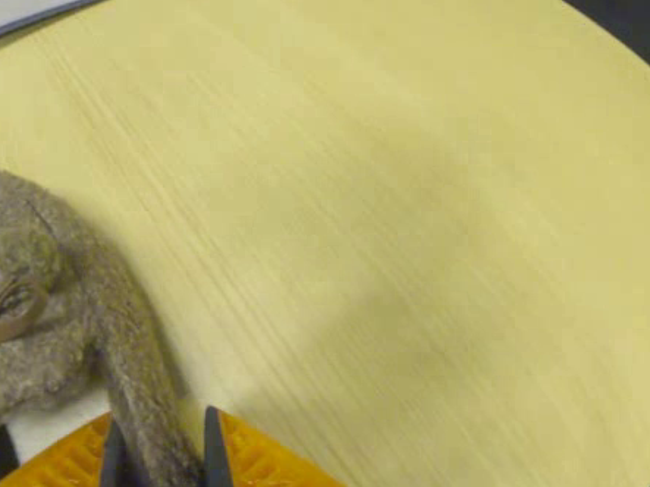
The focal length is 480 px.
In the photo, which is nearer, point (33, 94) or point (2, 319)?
point (2, 319)

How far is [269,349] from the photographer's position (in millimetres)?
208

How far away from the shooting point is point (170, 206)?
0.782ft

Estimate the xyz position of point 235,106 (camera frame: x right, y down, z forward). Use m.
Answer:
(-0.051, -0.096, 0.279)

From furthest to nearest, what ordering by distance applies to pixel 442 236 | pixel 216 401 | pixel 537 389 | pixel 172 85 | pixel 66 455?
pixel 172 85 → pixel 442 236 → pixel 537 389 → pixel 216 401 → pixel 66 455

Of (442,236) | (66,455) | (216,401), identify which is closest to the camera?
(66,455)

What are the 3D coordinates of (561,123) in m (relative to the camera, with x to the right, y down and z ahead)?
(0.183, -0.097, 0.319)

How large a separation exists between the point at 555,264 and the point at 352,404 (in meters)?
0.146

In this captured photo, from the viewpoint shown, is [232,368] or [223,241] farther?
[223,241]

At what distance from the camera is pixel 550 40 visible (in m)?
0.384

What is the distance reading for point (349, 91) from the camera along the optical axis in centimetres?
29.9

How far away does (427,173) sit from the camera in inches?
10.74

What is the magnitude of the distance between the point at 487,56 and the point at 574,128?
93 millimetres

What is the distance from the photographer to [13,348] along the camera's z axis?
0.417 feet

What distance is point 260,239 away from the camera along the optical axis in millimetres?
235

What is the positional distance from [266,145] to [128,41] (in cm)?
15.2

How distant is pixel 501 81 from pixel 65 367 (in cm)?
35.0

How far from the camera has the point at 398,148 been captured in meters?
0.279

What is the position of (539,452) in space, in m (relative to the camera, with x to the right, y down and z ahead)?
(0.115, 0.112, 0.200)

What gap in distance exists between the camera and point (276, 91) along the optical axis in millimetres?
290

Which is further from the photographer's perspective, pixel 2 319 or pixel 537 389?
pixel 537 389

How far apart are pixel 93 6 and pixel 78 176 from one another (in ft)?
0.680

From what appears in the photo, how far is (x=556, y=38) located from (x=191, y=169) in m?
0.383
